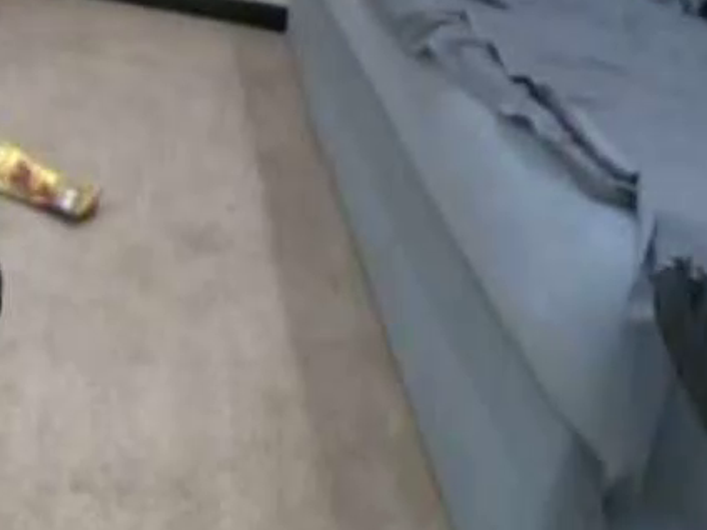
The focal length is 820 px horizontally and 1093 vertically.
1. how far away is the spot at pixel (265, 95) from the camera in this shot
Approximately 61.6 inches.
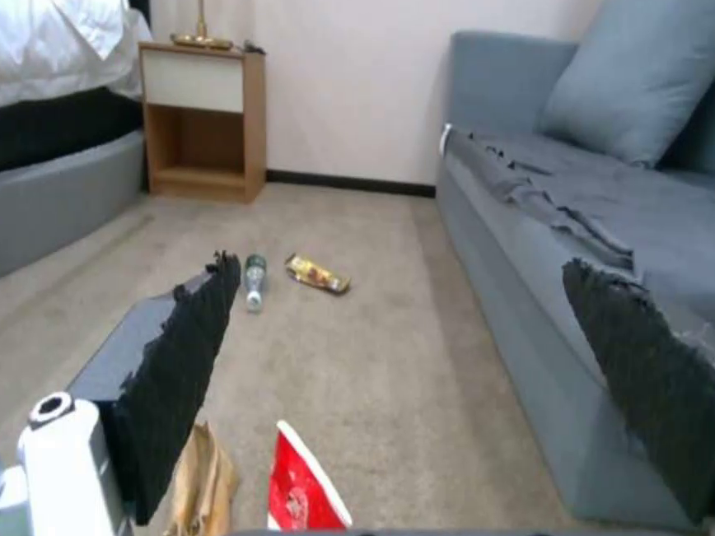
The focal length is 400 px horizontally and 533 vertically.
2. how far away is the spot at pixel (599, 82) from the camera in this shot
Approximately 50.1 inches.
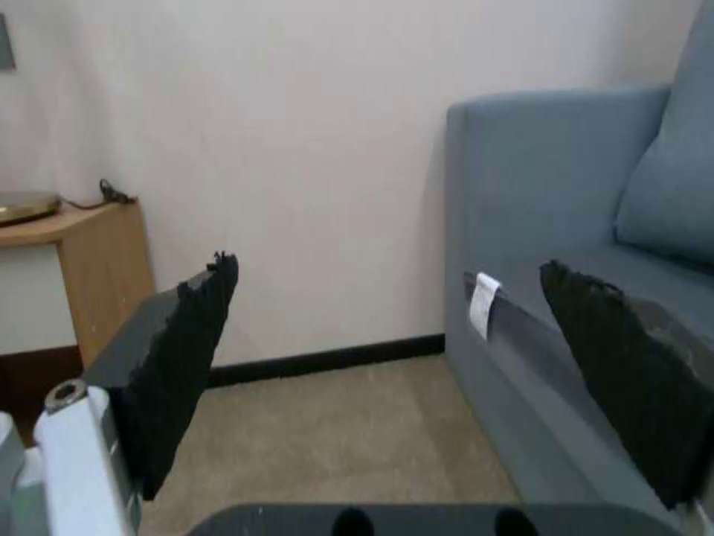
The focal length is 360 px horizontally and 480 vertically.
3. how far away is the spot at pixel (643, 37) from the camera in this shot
Approximately 40.8 inches.
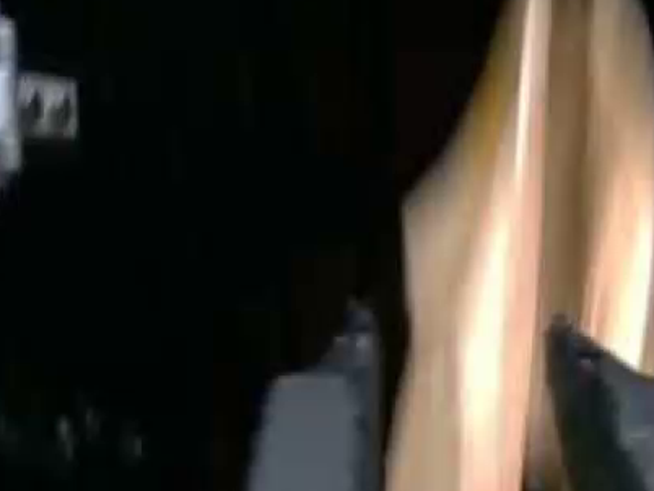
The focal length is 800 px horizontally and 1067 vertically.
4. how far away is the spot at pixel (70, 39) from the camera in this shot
Approximately 8.5 inches.
